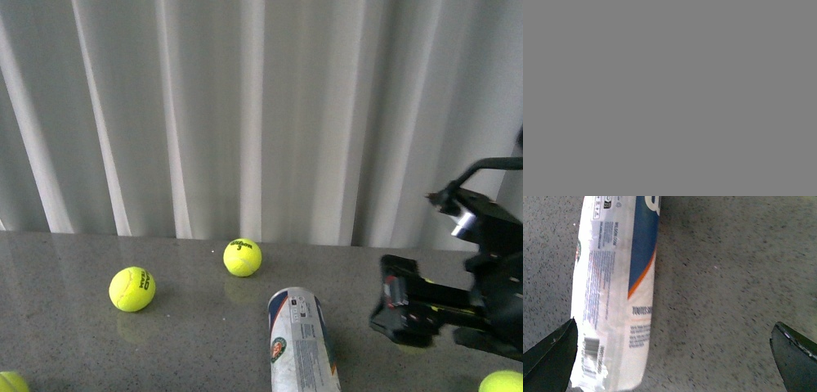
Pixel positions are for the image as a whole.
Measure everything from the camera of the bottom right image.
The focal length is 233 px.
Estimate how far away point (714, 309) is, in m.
0.227
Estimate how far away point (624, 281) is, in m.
0.189
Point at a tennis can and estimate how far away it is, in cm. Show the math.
Pixel: (617, 277)
Edges: (573, 275), (654, 281)
Span in the image = sqrt((654 - 573)**2 + (281 - 275)**2) = 81 px
True span ~ 7.1 cm
Depth = focal length * true span / span in the image = 233 * 7.1 / 81 = 20.4 cm
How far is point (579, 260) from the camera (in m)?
0.200
